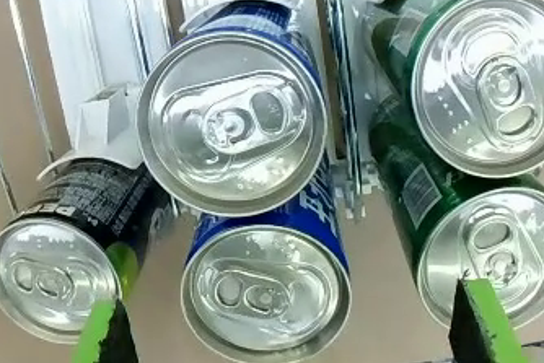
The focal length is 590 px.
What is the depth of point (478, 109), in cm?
14.7
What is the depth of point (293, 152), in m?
0.15
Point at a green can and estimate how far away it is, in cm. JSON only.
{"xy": [484, 61], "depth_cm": 14.4}
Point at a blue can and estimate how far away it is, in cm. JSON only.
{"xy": [267, 298], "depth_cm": 17.2}
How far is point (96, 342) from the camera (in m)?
0.12
